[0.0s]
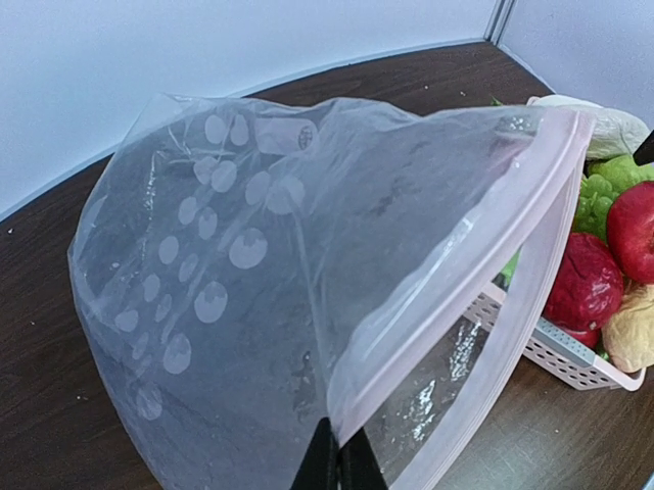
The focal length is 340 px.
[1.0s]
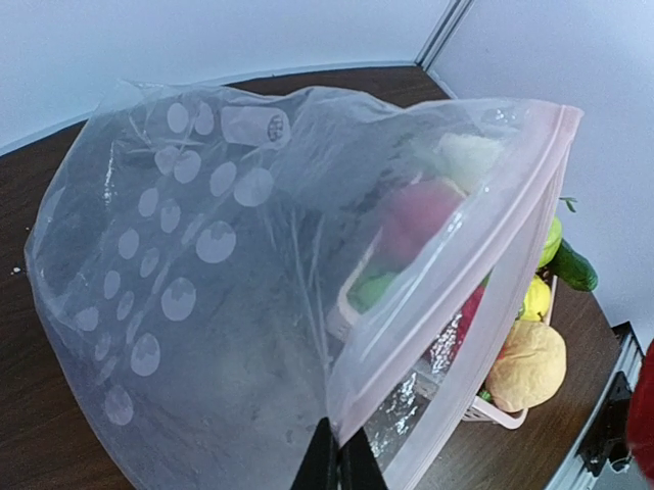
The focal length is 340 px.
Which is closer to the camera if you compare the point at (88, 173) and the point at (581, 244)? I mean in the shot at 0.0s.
Weighing the point at (88, 173) against the point at (581, 244) for camera distance, the nearer is the point at (581, 244).
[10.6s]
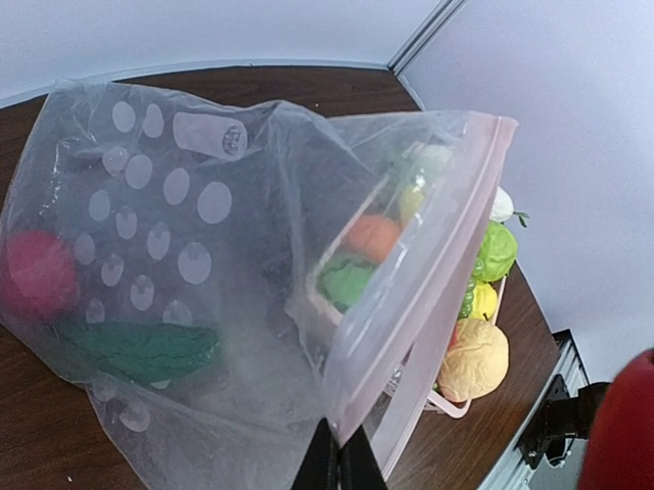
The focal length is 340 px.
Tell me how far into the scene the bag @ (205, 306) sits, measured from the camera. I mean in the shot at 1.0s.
In camera coordinates, the bag @ (205, 306) has a depth of 29.0 centimeters.
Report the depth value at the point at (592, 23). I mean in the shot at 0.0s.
The depth of the point at (592, 23) is 39.7 centimeters.
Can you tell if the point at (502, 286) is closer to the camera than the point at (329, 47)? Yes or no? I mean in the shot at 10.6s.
Yes
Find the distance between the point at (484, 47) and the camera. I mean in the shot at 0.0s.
The point at (484, 47) has a depth from the camera of 55.1 centimeters.
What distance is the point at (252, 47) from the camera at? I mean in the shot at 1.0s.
The camera sees the point at (252, 47) at a depth of 43.4 centimeters.
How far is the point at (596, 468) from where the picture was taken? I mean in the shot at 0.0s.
The picture puts the point at (596, 468) at a depth of 23.3 centimeters.
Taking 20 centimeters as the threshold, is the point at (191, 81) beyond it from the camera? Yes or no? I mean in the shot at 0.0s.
Yes
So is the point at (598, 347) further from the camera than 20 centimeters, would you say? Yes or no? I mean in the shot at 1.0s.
Yes
